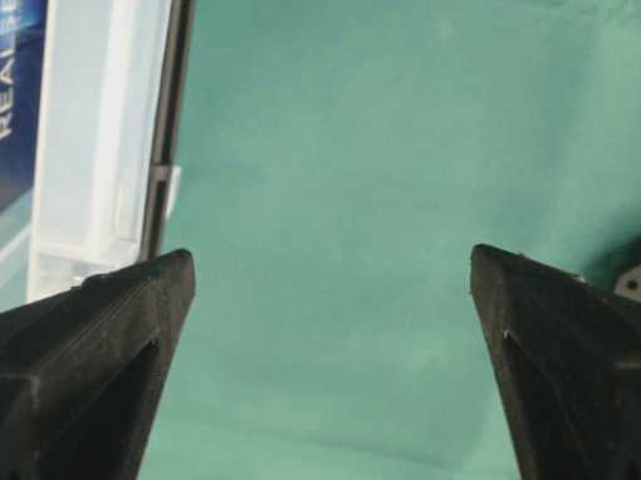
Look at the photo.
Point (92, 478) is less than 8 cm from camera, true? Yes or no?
no
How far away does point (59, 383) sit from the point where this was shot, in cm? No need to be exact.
approx. 10 cm
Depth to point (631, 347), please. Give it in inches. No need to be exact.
approx. 4 in
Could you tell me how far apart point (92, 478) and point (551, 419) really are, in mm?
approx. 69 mm
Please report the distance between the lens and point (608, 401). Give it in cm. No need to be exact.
approx. 9 cm
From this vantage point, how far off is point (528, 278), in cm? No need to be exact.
approx. 13 cm
